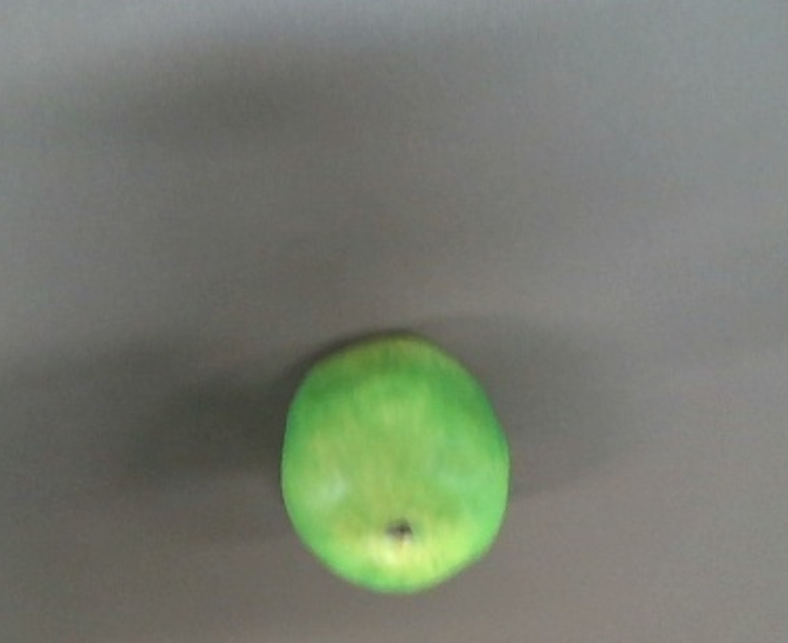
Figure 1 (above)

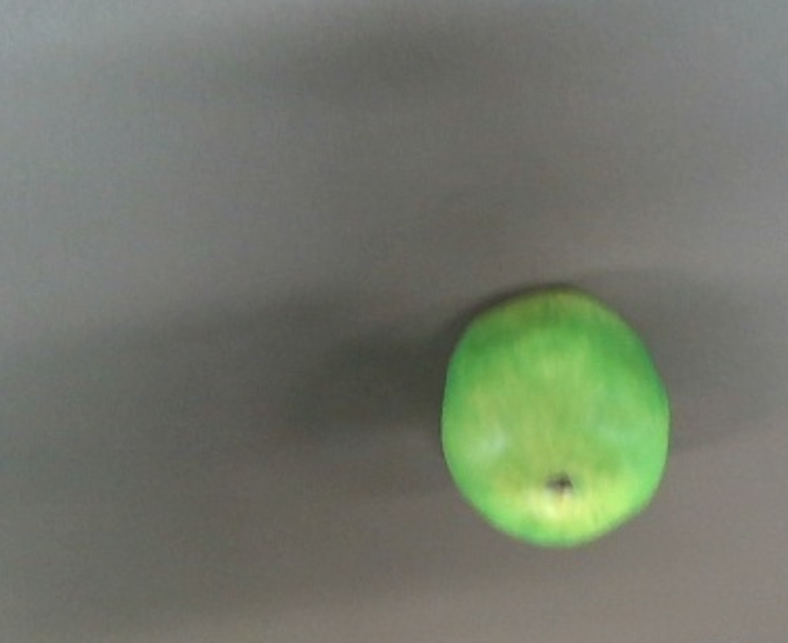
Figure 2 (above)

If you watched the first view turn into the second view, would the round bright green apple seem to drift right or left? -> right
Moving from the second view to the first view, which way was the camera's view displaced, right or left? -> right
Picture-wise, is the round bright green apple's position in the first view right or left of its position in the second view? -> left
